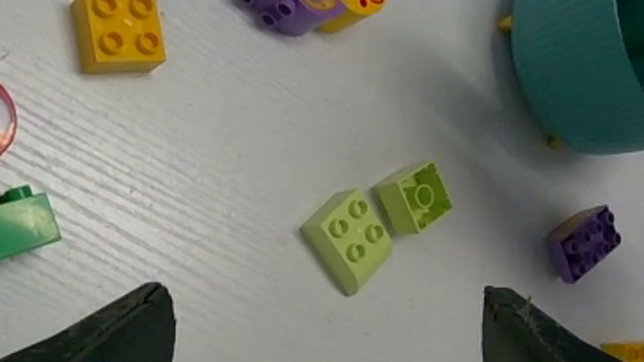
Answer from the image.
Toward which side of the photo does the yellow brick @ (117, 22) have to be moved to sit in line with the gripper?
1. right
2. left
1

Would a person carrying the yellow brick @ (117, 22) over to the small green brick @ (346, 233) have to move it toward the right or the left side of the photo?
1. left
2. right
2

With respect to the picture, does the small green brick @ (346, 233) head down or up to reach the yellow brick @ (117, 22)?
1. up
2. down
1

